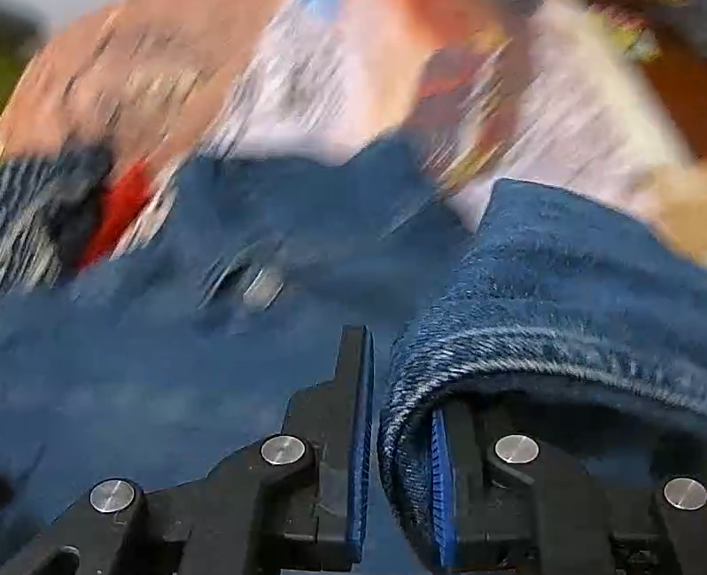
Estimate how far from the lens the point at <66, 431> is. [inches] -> Roughly 13.0 inches from the viewpoint.
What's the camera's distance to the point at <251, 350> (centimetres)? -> It's about 32.6 centimetres away.
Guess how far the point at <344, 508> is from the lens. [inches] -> Roughly 2.9 inches.
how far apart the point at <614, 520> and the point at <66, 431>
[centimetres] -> It comes to 35.7 centimetres.
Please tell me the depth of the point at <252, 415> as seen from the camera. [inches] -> Close to 11.6 inches.
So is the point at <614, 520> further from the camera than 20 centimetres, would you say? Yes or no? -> no
